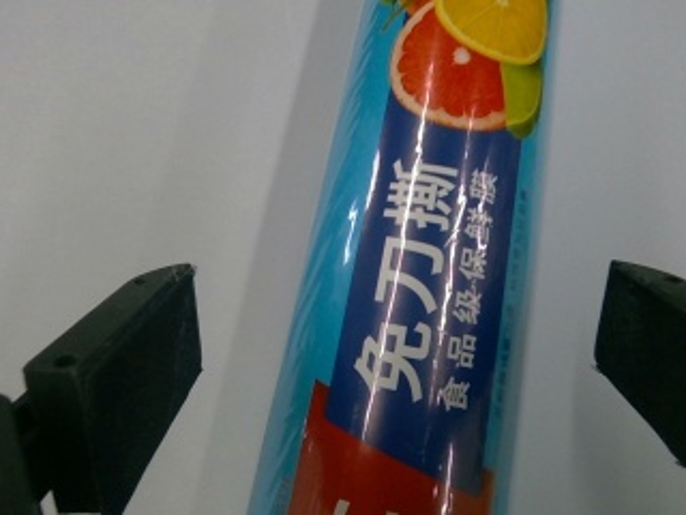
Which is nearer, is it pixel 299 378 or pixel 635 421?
pixel 299 378

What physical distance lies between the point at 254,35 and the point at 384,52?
0.303ft

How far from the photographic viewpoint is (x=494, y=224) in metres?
0.10

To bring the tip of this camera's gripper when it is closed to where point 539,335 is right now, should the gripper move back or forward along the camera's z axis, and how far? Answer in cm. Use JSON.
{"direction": "forward", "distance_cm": 3.0}

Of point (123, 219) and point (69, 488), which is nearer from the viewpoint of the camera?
point (69, 488)

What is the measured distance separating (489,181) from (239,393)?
0.10 m

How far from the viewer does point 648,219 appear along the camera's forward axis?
14.8cm

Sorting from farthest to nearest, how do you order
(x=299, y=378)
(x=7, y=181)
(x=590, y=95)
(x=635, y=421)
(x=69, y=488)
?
(x=7, y=181), (x=590, y=95), (x=635, y=421), (x=299, y=378), (x=69, y=488)

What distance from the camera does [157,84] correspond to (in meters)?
0.18

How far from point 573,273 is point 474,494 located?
85 mm

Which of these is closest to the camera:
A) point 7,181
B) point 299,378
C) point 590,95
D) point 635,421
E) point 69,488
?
point 69,488

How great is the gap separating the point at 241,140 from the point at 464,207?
0.10m

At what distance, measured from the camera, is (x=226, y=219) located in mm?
166

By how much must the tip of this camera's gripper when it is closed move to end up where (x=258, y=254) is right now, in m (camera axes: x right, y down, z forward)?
(-0.040, -0.009, 0.048)

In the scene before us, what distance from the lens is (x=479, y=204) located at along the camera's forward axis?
9.9 cm

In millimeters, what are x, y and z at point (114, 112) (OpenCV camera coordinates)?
(-90, -57, 183)

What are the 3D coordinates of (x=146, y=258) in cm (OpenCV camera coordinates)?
(-7.0, 0.0, 16.6)

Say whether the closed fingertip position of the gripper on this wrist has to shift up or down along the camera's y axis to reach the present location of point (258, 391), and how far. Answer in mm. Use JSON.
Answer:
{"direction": "down", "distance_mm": 36}

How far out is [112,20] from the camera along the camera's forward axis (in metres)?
0.20

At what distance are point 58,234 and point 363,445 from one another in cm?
14.5

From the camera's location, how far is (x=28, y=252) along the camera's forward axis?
6.78 inches

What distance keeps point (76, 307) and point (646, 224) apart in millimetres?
194

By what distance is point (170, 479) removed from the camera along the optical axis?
0.15 meters

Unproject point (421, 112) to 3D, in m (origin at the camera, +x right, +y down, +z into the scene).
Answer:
(0.018, -0.033, 0.105)

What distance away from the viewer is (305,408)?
96 mm

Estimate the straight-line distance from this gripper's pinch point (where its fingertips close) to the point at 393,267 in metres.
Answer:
0.02

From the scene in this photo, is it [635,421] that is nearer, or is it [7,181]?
[635,421]
